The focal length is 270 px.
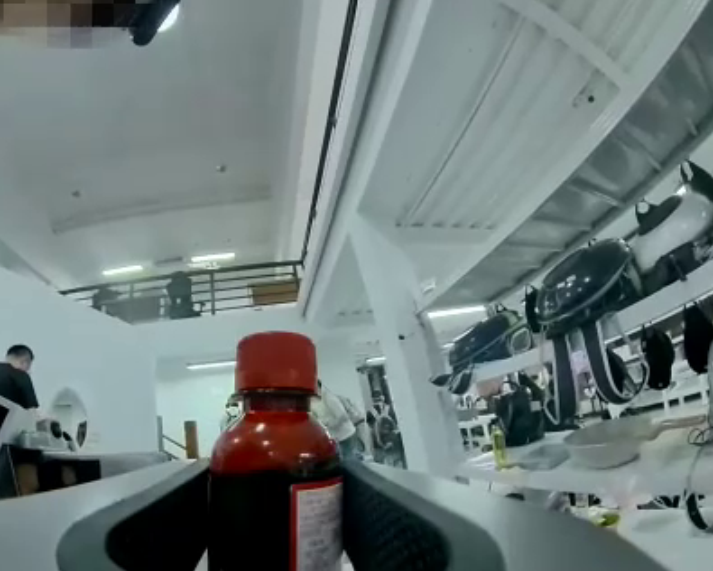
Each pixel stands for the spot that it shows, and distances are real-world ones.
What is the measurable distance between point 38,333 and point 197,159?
3959 millimetres

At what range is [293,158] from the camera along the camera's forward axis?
4.320 metres

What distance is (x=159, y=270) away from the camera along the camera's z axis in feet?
19.413

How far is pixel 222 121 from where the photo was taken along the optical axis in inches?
153.38

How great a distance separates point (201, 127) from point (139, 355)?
3853mm

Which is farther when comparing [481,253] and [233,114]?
[233,114]

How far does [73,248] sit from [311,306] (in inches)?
242.50

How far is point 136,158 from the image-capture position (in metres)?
3.677

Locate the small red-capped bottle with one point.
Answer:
[275,510]

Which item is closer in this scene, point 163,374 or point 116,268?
point 163,374

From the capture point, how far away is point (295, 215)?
218.48 inches

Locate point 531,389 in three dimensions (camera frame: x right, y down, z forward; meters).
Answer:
(1.006, 0.531, 1.425)

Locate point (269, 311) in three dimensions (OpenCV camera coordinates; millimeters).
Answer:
(-1296, 380, 3986)

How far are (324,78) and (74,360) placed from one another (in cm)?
428.4

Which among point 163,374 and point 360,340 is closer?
point 163,374

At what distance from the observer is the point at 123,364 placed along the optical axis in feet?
5.799

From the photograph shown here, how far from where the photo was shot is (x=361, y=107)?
1.555 m

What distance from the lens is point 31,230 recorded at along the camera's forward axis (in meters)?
3.355
